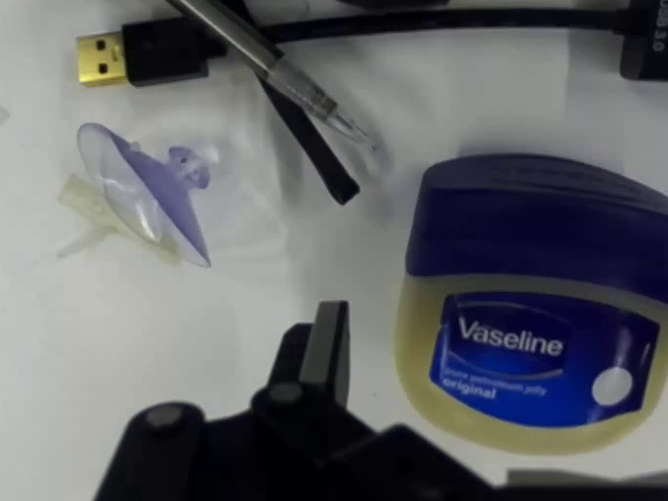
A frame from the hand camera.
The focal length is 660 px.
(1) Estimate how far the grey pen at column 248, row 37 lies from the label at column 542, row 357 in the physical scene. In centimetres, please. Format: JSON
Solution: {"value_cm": 10.2}
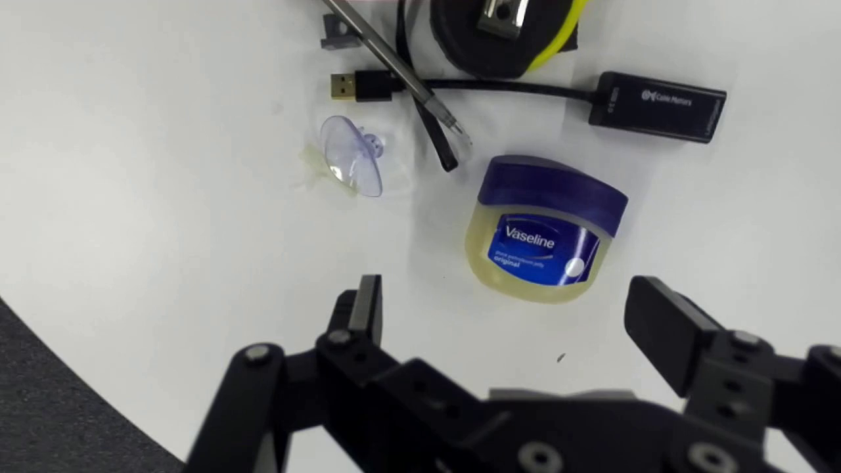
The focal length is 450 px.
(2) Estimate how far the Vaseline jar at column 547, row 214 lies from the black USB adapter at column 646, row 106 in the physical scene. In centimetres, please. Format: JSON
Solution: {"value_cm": 7.9}
